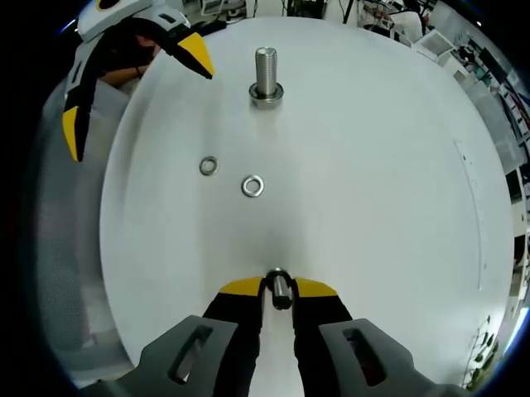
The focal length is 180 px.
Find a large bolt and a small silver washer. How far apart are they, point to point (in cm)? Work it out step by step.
Large bolt: pixel (266, 91), depth ≈ 15.0 cm
Small silver washer: pixel (252, 193), depth ≈ 14.7 cm
Offset across the image ≈ 10.5 cm
Depth offset = 15.0 − 14.7 = 0.3 cm
Straight-line distance = √(offset across the image² + depth offset²) = √(10.5² + 0.3²) = 10.5 cm
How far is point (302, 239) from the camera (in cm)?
13.8
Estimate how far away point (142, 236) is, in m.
0.138
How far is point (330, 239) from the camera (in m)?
0.137
